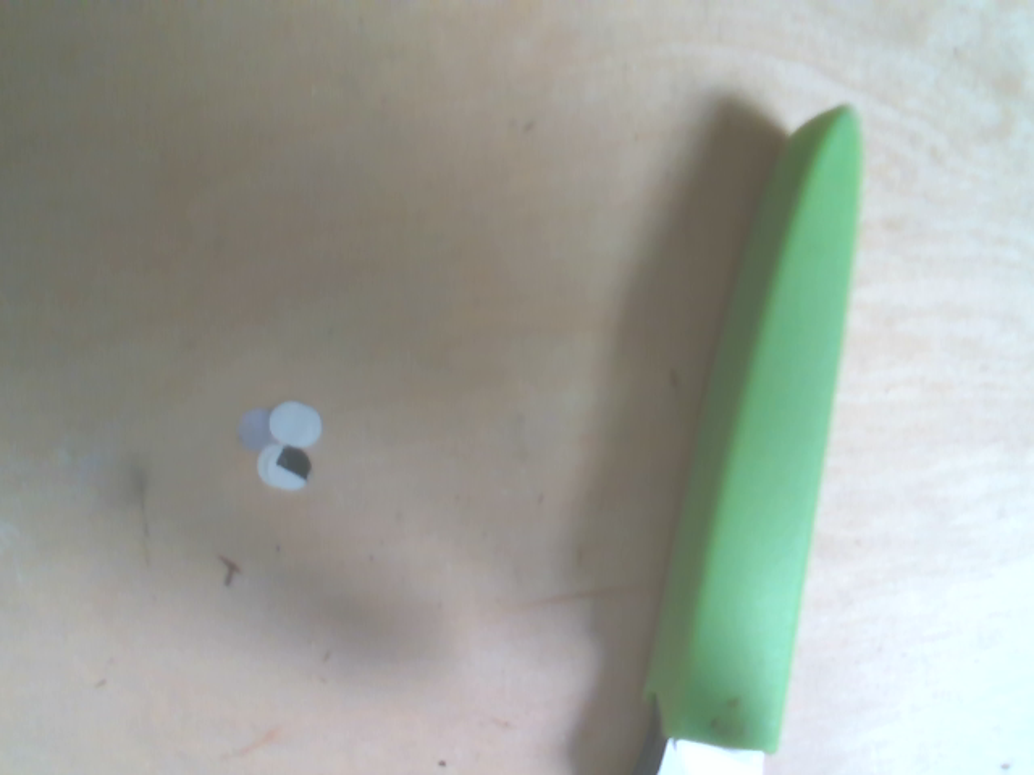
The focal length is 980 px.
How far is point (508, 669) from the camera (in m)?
0.19
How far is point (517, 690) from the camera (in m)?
0.19
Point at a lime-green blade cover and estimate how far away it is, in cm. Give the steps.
Pixel: (722, 649)
Opposite edges: (707, 742), (816, 118)
Size in the image = √((816 − 707)² + (742 − 118)²) = 633 px
Real size ≈ 11.5 cm
Depth = focal length × real size / size in the image = 980 × 11.5 / 633 = 17.8 cm
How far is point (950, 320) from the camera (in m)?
0.19
